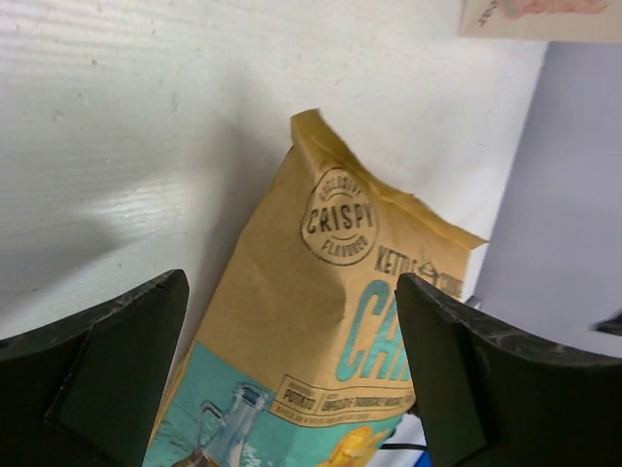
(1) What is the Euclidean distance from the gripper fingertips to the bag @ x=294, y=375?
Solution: 1.9 in.
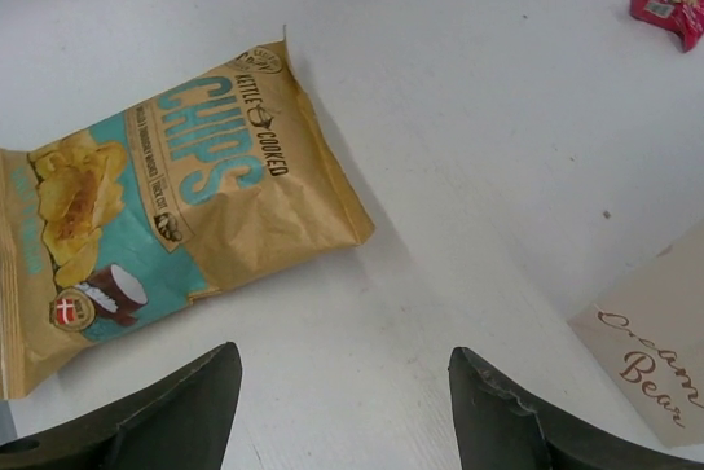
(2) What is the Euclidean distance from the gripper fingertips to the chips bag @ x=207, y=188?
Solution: 8.3 in.
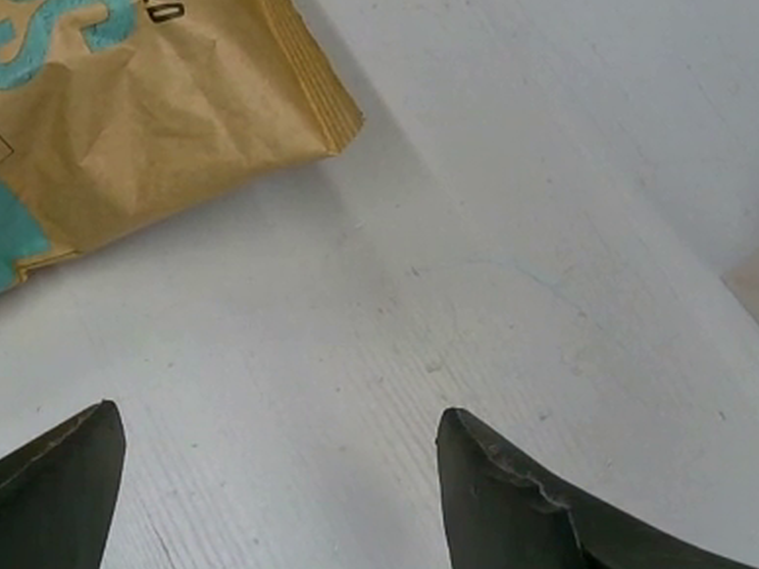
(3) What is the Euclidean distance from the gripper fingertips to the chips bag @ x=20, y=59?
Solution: 6.4 in.
